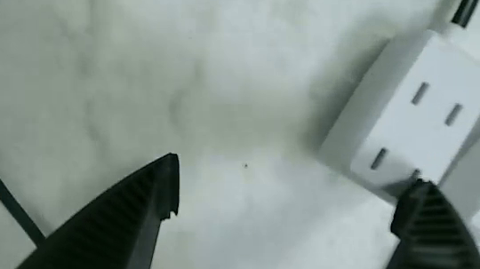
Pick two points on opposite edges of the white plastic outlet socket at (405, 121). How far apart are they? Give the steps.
Physical size ≈ 4.8 cm
Endpoints: (366, 186), (453, 45)
Size in pixels = sqrt((453 - 366)^2 + (186 - 45)^2) = 166 px
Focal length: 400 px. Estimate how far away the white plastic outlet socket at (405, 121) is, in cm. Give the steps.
Distance from the camera = focal length * physical size / size in pixels = 400 * 4.8 / 166 = 11.6 cm
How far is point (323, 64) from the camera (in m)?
0.134
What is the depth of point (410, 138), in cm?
11.9
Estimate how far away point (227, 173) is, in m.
0.142
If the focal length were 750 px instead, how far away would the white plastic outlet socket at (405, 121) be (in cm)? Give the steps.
Distance from the camera = focal length * physical size / size in pixels = 750 * 4.8 / 166 = 21.7 cm
